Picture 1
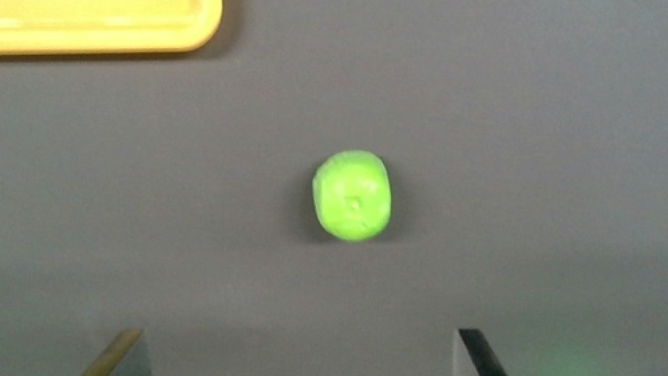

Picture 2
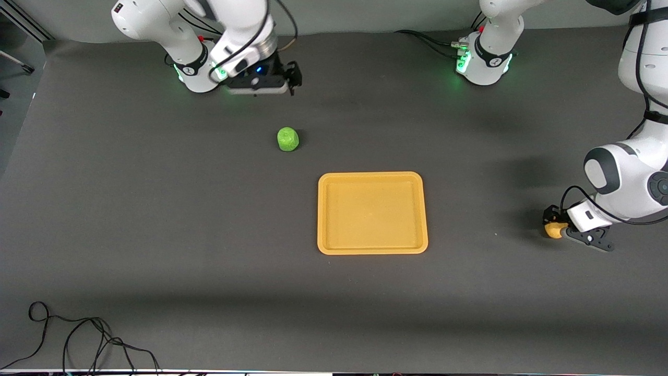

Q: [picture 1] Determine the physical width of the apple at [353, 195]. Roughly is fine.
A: About 6 centimetres
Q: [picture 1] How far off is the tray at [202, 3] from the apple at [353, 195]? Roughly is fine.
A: About 20 centimetres
